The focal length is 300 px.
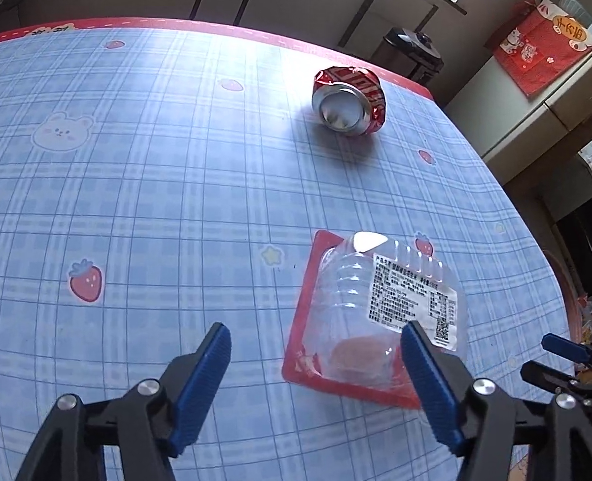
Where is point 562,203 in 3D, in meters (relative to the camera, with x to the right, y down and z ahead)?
(2.797, -0.433, 2.270)

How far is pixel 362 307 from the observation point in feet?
0.570

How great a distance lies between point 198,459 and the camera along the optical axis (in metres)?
0.138

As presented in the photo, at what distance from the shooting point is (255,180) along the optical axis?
252 millimetres

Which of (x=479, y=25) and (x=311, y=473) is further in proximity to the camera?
(x=479, y=25)

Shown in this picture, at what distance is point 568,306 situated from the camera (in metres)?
0.492

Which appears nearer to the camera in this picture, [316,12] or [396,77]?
[396,77]

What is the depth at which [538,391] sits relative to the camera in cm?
25.5

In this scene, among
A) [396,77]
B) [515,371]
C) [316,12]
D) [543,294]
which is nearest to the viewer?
[515,371]

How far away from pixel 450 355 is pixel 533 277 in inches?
14.40

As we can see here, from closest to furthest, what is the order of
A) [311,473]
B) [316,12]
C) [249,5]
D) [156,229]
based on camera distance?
[311,473]
[156,229]
[249,5]
[316,12]

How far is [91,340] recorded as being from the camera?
0.487ft

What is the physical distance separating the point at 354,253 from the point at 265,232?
0.235 ft

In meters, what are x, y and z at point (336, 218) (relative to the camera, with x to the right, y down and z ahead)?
(0.035, -0.019, 0.264)

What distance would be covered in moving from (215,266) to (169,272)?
3.2 centimetres

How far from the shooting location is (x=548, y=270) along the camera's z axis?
0.326 meters

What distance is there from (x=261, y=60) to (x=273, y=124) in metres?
0.137

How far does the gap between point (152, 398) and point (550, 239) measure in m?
3.447

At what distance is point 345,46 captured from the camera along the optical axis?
1240mm

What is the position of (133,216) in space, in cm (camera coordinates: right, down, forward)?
(-11.8, -1.8, 19.7)

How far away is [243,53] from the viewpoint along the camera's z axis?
0.348 meters

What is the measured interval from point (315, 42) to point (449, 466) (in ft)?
4.971

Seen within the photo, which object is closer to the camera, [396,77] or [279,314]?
[279,314]
